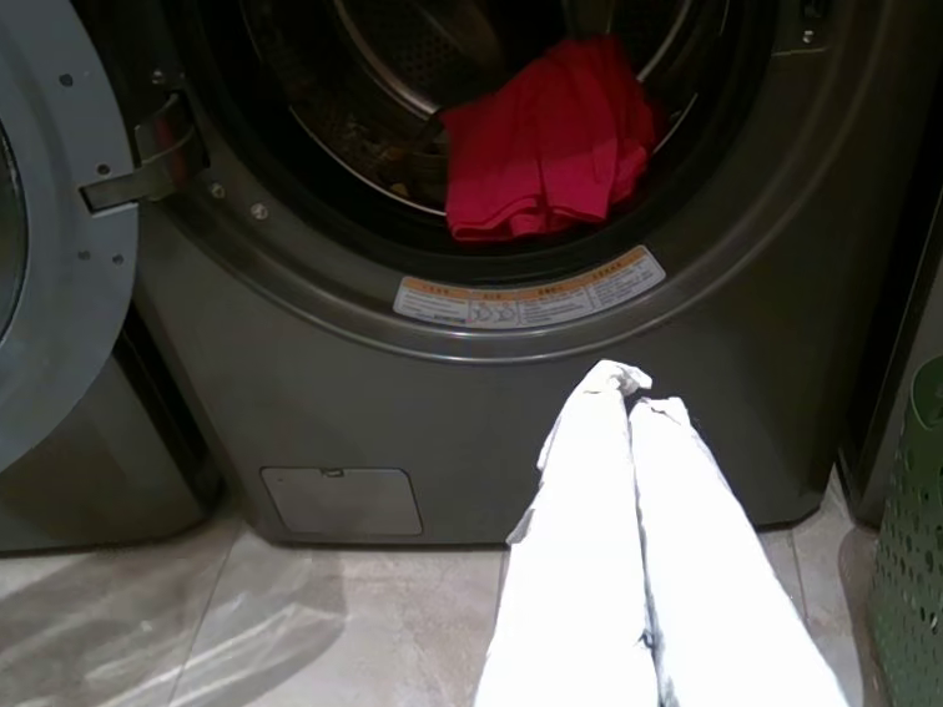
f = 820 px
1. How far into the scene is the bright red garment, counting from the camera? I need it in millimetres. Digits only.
742
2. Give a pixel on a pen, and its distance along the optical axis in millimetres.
pen not found
